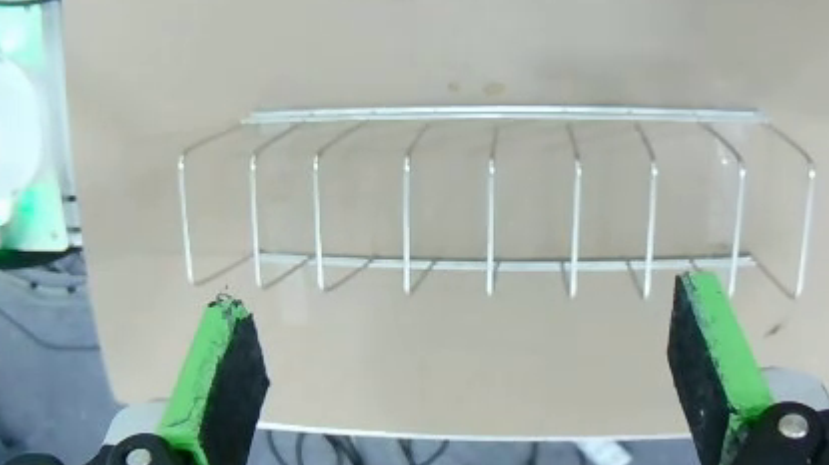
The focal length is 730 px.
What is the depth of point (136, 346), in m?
0.46
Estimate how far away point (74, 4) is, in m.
0.42
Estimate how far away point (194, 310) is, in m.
0.45
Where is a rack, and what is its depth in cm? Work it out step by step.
Location: (568, 190)
Opposite edges: (497, 106), (497, 288)
Span in the image = 288 - 106 = 182 px
True span ≈ 10.7 cm
Distance = focal length · true span / span in the image = 730 · 10.7 / 182 = 42.9 cm
